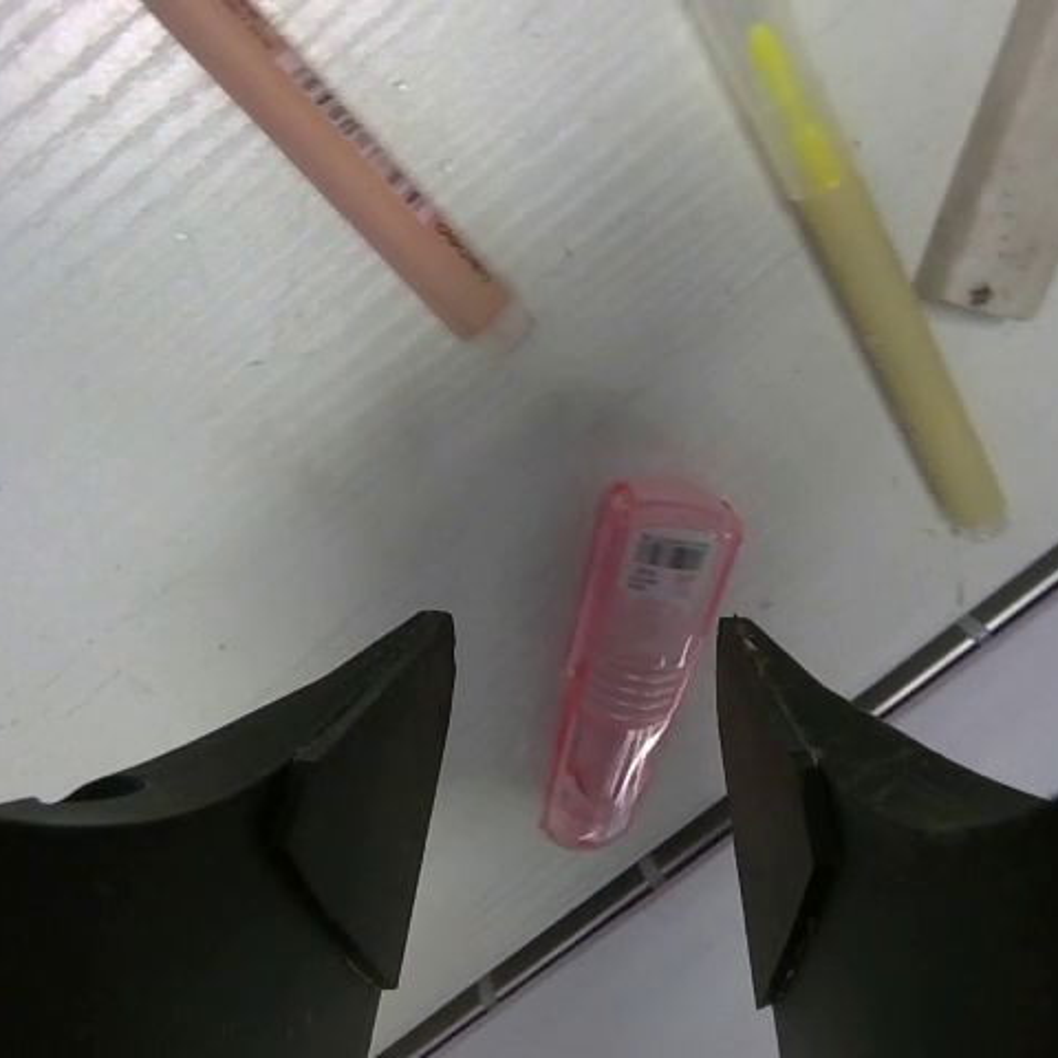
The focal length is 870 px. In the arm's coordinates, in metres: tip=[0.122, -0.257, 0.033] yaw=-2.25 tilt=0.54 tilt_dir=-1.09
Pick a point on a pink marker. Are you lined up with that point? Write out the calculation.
Pink marker: at (640, 664)
Where the gripper would land: (557, 578)
Error right in the image ≈ 0.013 m
Error up in the image ≈ -0.014 m
Image right, in the arm's axes = (cos(yaw), sin(yaw)) = (cos(-2.25), sin(-2.25)) = (-0.628, -0.778)
Image up, in the arm's axes = (-sin(yaw), cos(yaw)) = (0.778, -0.628)
Move = error right × image right + error up × image up = 0.013 × (-0.628, -0.778) + (-0.014) × (0.778, -0.628) = (-0.019, -0.001) m
Goal = tip + move = (0.122, -0.257) + (-0.019, -0.001) = (0.103, -0.258) m
Distance to move = √((-0.019)² + (-0.001)²) = 0.019 m
Lined up (within 0.02 m)? 0.019 < 0.02, so yes
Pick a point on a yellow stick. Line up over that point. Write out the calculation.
Yellow stick: at (882, 331)
Where the gripper would land: (557, 578)
Error right in the image ≈ 0.061 m
Error up in the image ≈ 0.047 m
Image right, in the arm's axes = (cos(yaw), sin(yaw)) = (cos(-2.25), sin(-2.25)) = (-0.628, -0.778)
Image up, in the arm's axes = (-sin(yaw), cos(yaw)) = (0.778, -0.628)
Move = error right × image right + error up × image up = 0.061 × (-0.628, -0.778) + 0.047 × (0.778, -0.628) = (-0.002, -0.077) m
Goal = tip + move = (0.122, -0.257) + (-0.002, -0.077) = (0.120, -0.334) m
Distance to move = √((-0.002)² + (-0.077)²) = 0.077 m
Already lined up (within 0.02 m)? 0.077 ≥ 0.02, so no
